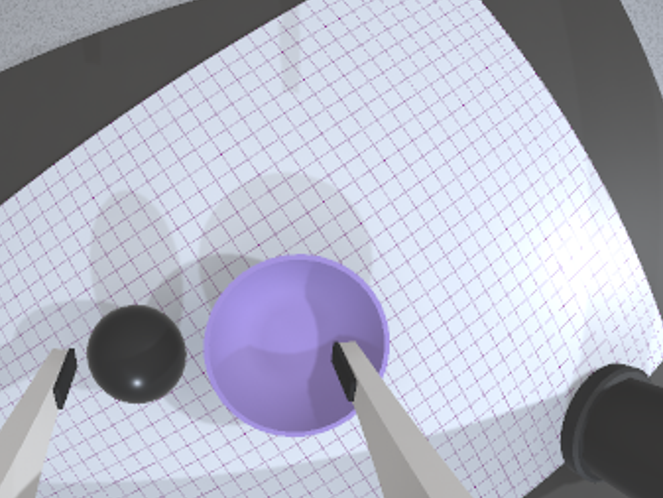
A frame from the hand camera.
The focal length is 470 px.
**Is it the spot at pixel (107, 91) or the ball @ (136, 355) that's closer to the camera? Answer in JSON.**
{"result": "ball @ (136, 355)"}

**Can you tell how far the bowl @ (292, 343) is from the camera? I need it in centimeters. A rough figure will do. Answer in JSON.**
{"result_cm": 28}

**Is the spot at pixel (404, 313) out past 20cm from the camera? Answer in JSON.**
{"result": true}

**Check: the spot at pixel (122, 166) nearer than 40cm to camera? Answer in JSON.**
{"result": true}

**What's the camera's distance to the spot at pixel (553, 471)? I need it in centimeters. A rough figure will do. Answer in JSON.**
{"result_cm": 31}

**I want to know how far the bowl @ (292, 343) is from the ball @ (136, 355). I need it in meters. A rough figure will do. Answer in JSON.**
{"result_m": 0.10}

